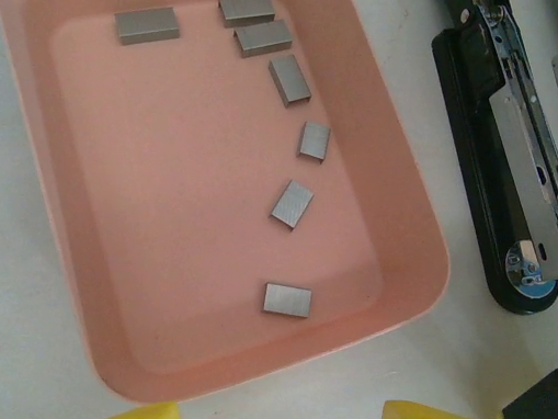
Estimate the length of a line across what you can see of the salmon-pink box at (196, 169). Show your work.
Physical size ~ 13.0 cm
Edges: (49, 212), (395, 112)
Apparent size = sqrt((395 - 49)**2 + (212 - 112)**2) = 360 px
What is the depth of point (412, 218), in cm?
17.1
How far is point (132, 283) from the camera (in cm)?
17.8
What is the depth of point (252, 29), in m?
0.206
